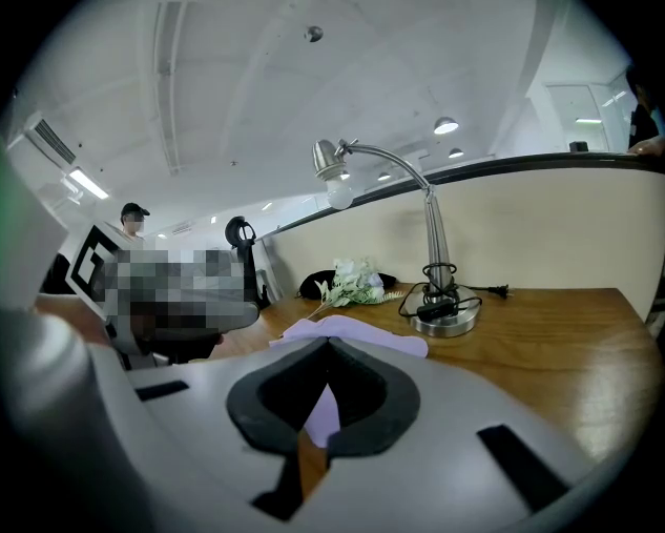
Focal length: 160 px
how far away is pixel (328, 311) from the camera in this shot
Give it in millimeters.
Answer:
About 430 mm.
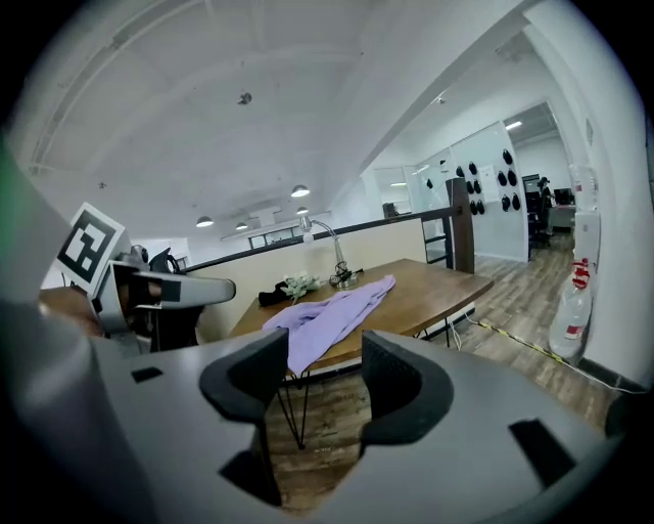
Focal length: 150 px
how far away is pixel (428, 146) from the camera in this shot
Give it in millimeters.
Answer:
About 2802 mm.
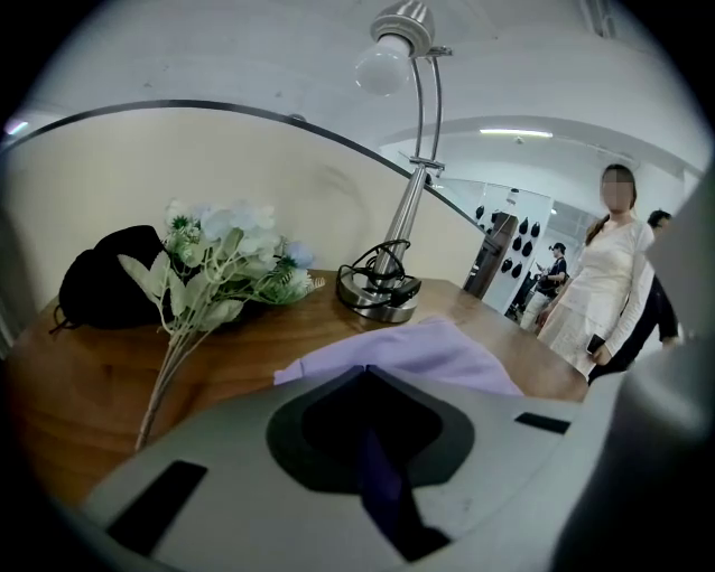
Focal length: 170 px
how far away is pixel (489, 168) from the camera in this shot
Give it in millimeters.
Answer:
About 2325 mm.
